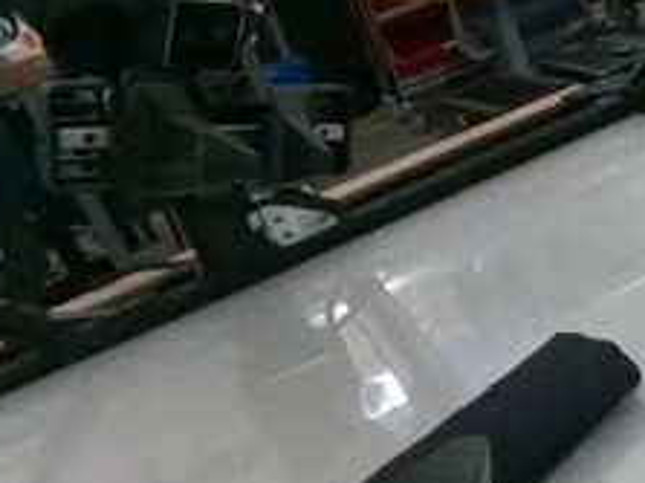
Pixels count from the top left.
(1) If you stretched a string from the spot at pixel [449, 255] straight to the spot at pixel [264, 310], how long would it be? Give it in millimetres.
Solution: My estimate is 147 mm.
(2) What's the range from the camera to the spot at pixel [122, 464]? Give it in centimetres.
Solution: I'd estimate 57.5 cm.
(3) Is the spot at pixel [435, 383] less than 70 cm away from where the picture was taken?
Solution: yes
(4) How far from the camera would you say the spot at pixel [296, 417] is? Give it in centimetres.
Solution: Roughly 54.1 cm.
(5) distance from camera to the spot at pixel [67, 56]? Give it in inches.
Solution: 23.8 in, roughly.
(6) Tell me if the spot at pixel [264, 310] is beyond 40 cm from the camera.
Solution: yes
